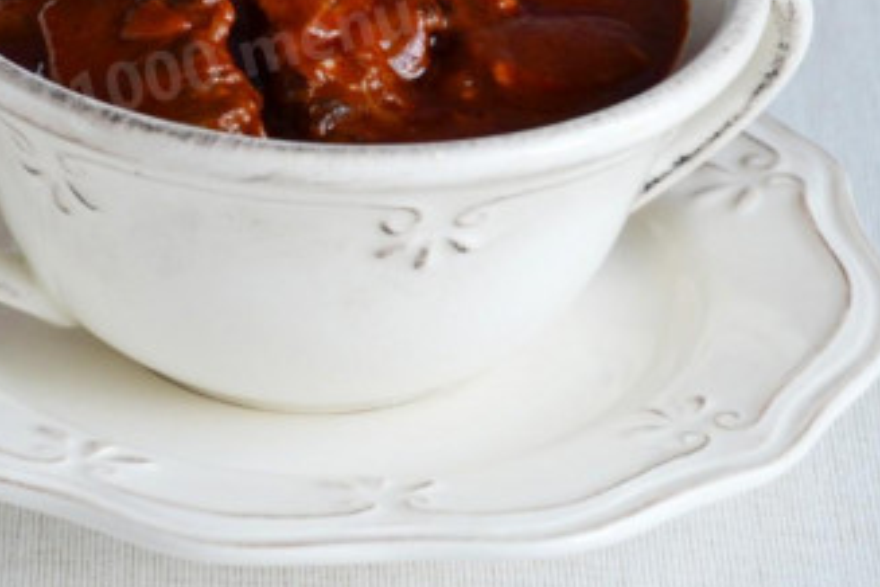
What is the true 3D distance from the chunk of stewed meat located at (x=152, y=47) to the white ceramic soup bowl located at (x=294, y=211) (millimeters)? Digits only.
36
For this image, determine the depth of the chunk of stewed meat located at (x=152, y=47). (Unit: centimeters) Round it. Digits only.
49
